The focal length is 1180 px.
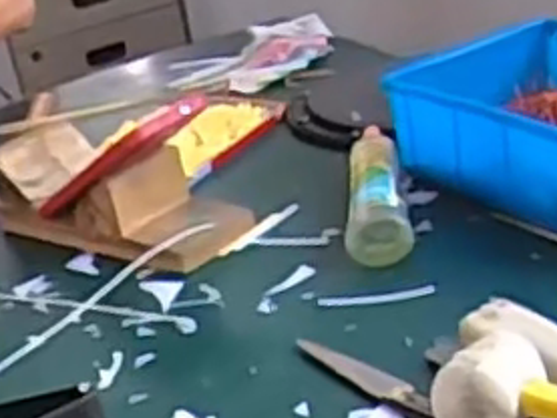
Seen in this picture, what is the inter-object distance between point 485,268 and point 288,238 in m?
0.167

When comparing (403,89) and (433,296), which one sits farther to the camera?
(403,89)

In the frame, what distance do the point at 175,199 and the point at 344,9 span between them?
112.8 centimetres

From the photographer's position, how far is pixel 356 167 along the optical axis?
972 millimetres

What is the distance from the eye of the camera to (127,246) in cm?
94.2

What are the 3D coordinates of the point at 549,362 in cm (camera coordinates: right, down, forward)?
(15.3, 8.7, 65.6)

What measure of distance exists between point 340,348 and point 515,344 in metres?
0.160

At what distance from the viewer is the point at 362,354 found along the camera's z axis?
77.2cm

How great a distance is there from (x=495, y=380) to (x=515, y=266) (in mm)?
220

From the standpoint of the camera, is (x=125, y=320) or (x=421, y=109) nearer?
(x=125, y=320)

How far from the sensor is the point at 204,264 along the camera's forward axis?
2.998ft

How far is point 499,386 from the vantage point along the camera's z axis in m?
0.622

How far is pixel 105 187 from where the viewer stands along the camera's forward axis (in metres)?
0.933

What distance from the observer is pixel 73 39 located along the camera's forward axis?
276.4cm

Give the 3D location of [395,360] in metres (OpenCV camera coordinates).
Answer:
(0.074, 0.097, 0.753)

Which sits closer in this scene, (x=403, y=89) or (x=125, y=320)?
(x=125, y=320)

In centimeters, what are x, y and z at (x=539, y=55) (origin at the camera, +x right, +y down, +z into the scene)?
(23.1, -13.8, 103.6)

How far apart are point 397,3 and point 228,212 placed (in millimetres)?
1057

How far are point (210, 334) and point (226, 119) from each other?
14.80 inches

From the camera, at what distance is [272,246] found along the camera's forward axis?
91.9cm

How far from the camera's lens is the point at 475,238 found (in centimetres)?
88.5
